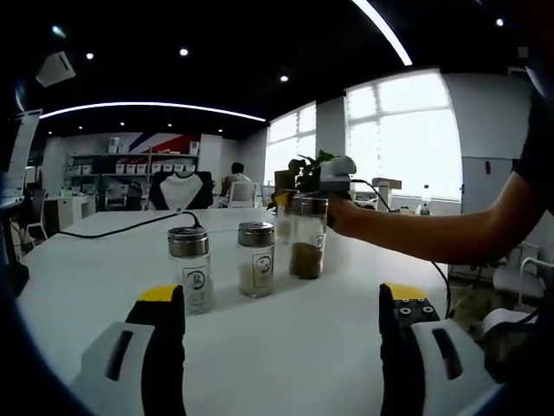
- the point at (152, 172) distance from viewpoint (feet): 12.3
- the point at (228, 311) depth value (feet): 0.6
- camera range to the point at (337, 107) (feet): 8.6
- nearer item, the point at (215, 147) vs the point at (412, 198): point at (412, 198)
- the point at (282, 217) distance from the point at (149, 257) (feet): 1.0
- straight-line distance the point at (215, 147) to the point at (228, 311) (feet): 17.9
